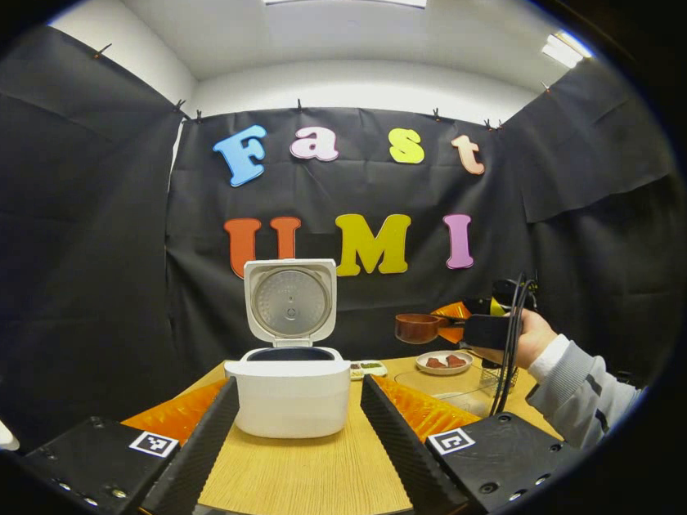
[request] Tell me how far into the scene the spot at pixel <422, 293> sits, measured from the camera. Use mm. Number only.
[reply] 1054
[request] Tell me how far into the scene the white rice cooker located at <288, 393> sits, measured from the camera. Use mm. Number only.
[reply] 344
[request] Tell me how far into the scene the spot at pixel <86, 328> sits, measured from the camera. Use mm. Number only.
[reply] 453
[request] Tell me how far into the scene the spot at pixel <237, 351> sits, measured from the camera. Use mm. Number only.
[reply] 917
